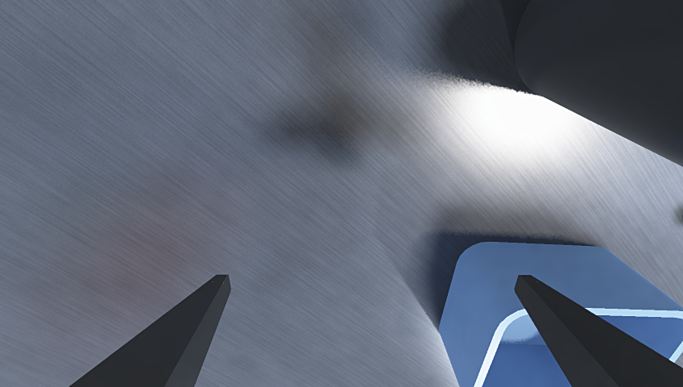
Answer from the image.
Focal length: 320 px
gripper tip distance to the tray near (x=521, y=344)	0.176 metres.
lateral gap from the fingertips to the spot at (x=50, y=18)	Left 0.125 metres.
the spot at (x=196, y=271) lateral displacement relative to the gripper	Left 0.092 metres.
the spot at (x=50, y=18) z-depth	0.128 metres.
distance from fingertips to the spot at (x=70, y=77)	0.152 metres.
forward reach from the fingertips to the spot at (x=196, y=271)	0.070 metres.
